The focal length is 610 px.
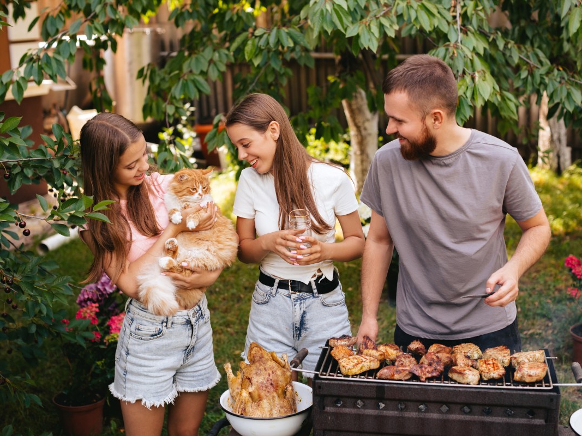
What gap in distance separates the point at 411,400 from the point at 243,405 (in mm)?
623

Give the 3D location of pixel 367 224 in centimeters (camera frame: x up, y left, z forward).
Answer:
(-6, -70, 551)

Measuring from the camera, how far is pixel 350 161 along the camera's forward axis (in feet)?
29.0

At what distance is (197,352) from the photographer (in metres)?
2.76

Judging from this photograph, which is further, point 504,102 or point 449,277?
point 504,102

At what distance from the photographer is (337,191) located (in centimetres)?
278

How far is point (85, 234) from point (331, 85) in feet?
10.1

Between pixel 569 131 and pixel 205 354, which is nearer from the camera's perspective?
pixel 205 354

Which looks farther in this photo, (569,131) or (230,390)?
(569,131)

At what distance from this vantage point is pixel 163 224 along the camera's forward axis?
9.05ft

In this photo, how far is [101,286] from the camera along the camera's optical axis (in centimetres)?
436

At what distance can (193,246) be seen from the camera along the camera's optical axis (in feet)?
8.78

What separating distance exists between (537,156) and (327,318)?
7.26m

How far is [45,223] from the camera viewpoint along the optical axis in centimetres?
841

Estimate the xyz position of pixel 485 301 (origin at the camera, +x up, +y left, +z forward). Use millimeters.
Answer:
(-307, -716, 2243)

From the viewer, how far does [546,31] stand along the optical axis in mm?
4752

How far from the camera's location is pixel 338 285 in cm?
288

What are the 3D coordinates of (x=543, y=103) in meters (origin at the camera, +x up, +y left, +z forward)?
(1.67, -3.69, 8.89)

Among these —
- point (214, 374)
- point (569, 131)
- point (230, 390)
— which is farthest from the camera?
point (569, 131)

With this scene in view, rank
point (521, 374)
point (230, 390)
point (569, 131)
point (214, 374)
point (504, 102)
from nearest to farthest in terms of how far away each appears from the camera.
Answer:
1. point (521, 374)
2. point (230, 390)
3. point (214, 374)
4. point (504, 102)
5. point (569, 131)

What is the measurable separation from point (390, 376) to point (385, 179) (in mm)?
875

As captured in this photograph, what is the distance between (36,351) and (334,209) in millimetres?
1927

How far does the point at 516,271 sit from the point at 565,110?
103 inches
